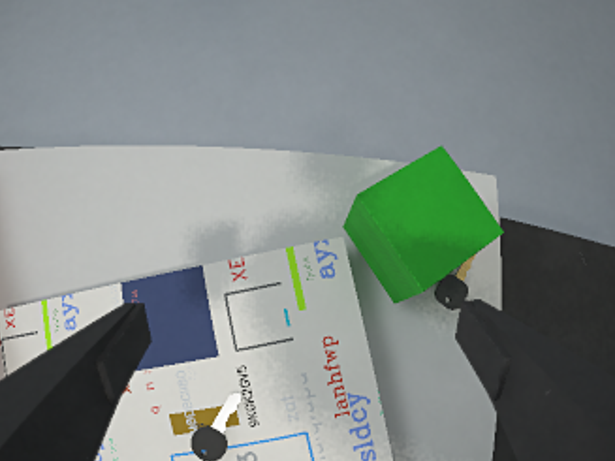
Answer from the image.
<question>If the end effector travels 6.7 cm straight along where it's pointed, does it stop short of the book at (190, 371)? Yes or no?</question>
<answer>yes</answer>
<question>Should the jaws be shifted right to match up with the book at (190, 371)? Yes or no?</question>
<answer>no</answer>
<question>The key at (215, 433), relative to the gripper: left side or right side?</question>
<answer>left</answer>
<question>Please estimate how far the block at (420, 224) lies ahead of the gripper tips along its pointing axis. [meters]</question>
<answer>0.103 m</answer>
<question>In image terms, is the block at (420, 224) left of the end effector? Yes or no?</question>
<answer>no</answer>
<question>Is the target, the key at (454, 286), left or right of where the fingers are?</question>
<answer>right</answer>
